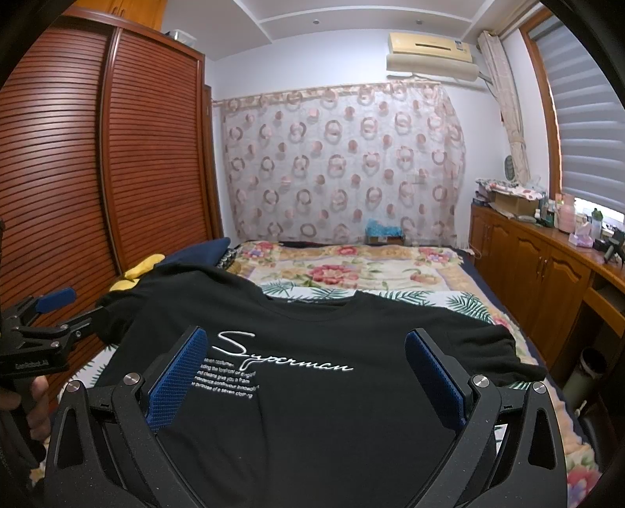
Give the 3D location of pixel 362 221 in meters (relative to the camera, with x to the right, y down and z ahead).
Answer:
(0.455, -0.297, 2.171)

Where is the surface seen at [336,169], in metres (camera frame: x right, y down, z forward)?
(0.218, -0.760, 2.060)

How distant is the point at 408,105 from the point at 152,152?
1997mm

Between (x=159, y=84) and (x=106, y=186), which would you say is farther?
(x=159, y=84)

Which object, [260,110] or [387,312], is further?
[260,110]

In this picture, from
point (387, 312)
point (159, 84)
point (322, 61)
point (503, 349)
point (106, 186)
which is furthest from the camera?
point (322, 61)

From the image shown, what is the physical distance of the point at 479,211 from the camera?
174.6 centimetres

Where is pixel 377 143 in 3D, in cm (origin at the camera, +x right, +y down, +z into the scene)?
(57.3, -97.1, 192.0)

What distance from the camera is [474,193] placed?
6.084 ft

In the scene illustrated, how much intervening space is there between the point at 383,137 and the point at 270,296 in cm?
193.3

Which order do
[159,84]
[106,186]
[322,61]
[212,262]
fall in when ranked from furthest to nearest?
[322,61] > [159,84] > [106,186] > [212,262]

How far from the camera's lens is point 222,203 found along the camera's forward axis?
2347mm

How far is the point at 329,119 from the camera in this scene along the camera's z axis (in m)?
1.919

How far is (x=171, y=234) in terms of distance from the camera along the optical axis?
1067 millimetres

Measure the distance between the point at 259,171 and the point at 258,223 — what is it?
20.50 inches

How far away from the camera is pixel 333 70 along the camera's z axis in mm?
1740

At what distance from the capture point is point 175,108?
971 mm

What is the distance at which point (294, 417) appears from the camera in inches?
8.39

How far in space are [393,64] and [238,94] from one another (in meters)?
1.505

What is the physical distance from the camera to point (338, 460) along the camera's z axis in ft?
0.526

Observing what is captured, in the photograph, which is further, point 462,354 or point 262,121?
point 262,121

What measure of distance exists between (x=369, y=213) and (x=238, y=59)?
2124 mm

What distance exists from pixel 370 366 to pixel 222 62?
289.6cm
